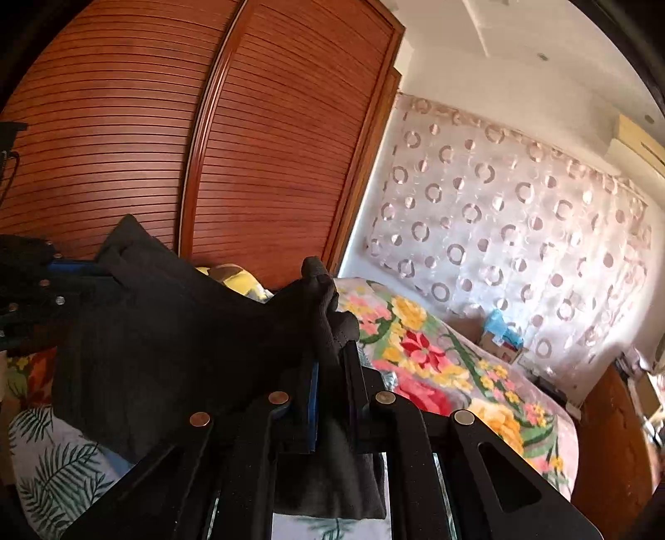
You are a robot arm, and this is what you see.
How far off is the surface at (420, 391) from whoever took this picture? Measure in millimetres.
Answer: 755
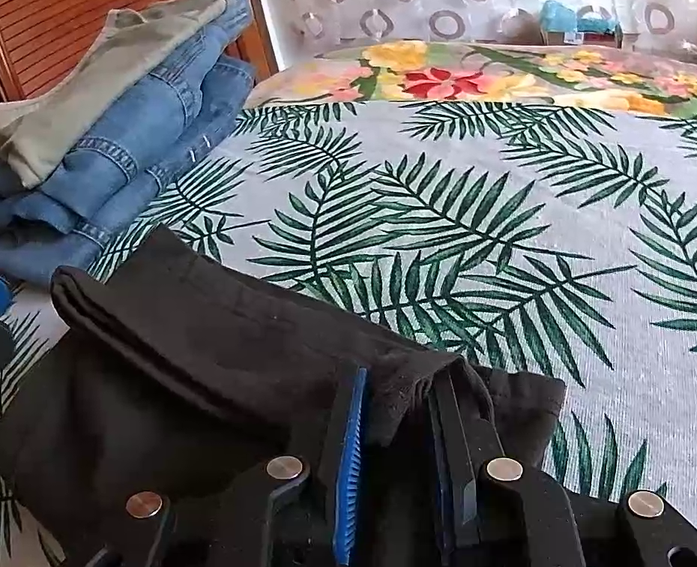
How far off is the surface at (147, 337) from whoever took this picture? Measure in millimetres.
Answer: 169
